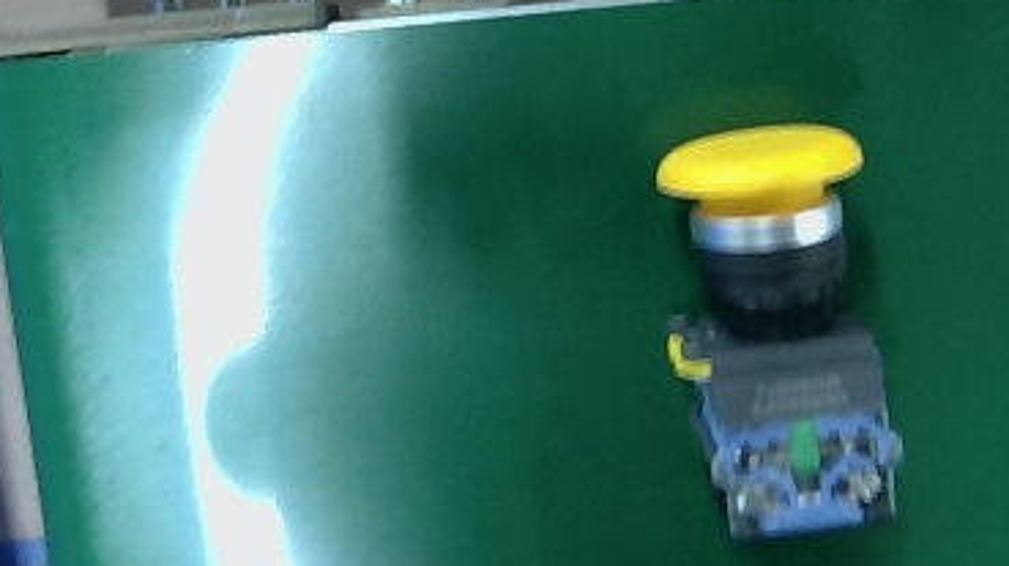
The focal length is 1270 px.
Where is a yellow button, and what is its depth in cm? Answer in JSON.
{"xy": [753, 170], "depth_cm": 25.9}
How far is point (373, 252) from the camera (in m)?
0.274
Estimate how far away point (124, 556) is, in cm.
28.5
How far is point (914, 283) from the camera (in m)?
0.270
